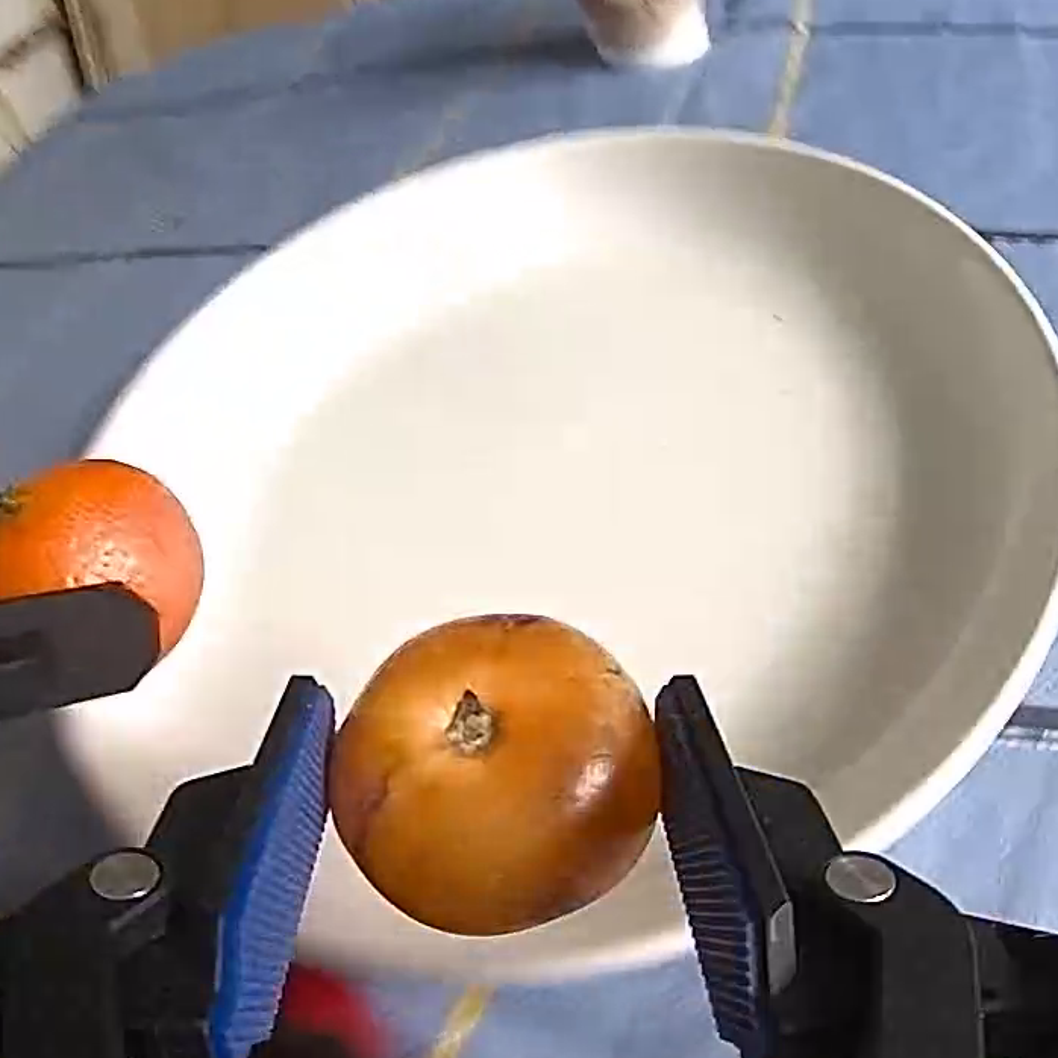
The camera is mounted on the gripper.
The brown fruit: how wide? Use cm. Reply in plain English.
4.3 centimeters, roughly.

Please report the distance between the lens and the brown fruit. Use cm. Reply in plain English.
I'd say 11.0 centimeters.

